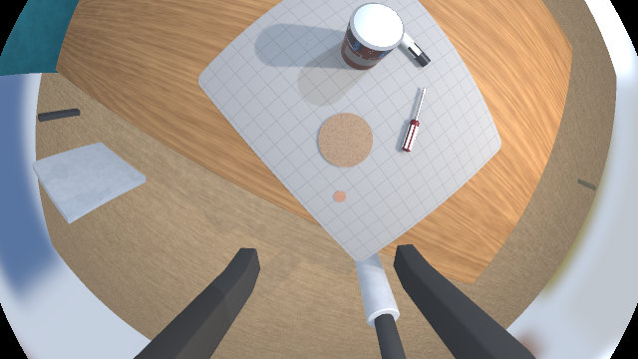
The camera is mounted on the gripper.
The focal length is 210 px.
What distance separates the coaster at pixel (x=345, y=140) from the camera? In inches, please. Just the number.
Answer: 14
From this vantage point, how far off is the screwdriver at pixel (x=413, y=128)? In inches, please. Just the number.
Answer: 13
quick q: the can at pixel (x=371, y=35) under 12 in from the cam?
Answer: yes
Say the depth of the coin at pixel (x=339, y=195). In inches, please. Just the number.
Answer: 15
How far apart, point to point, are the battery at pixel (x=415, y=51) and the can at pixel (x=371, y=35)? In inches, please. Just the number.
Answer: 6
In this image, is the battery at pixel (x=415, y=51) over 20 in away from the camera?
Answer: no
